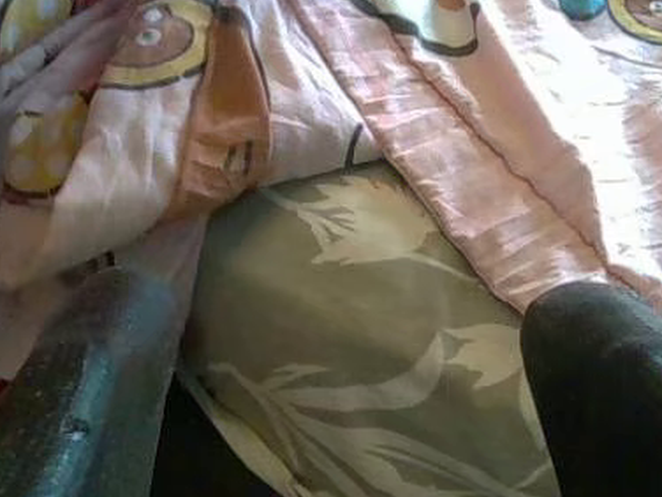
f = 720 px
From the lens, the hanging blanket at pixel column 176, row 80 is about 34.8cm away.
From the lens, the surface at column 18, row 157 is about 35.4cm away.
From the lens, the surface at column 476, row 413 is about 36.2cm away.
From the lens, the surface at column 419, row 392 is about 37.0cm away.
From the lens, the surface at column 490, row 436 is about 36.5cm away.
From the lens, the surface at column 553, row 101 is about 41.3cm away.
